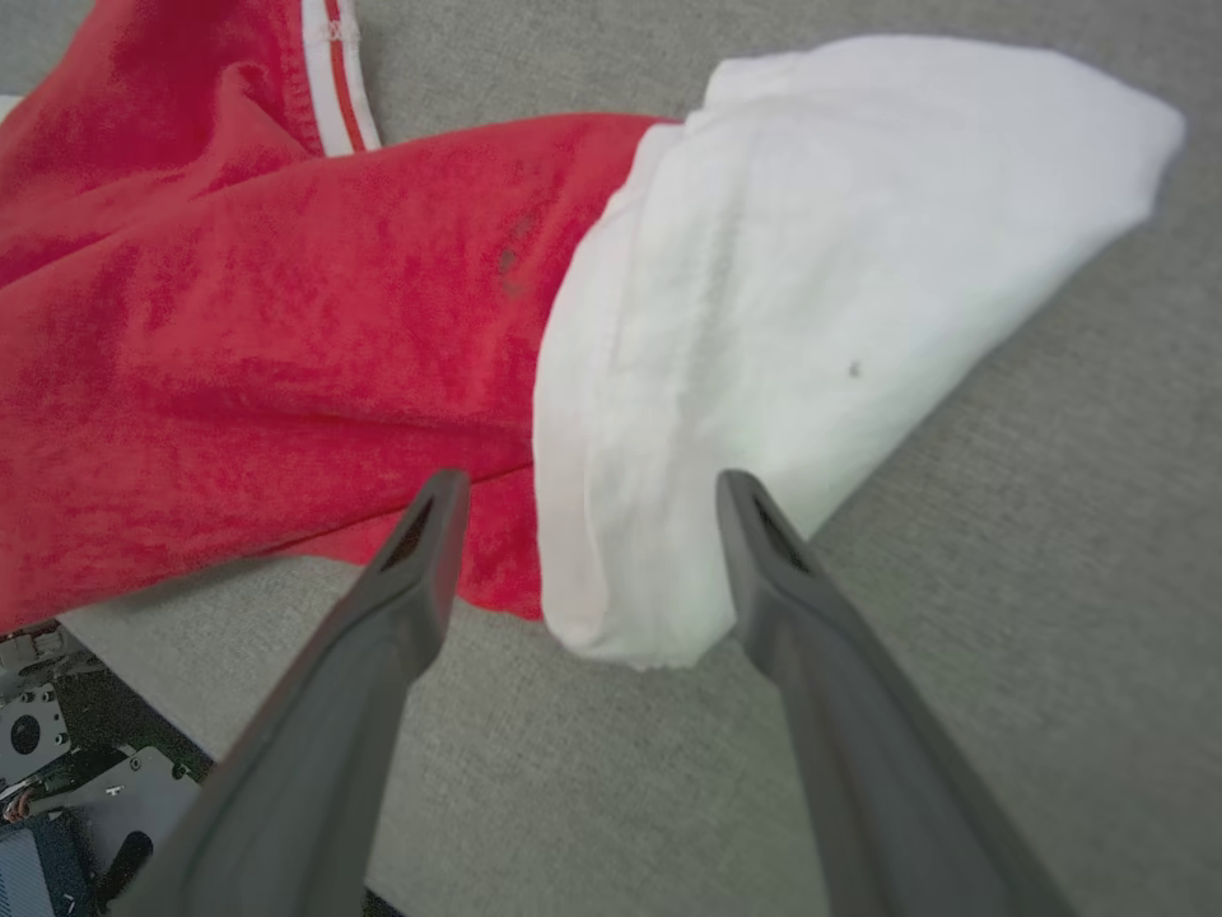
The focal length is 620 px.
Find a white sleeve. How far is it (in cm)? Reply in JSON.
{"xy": [814, 280], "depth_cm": 10.2}
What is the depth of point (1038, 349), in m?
0.136
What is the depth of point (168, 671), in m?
0.178
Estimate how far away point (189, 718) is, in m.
0.177
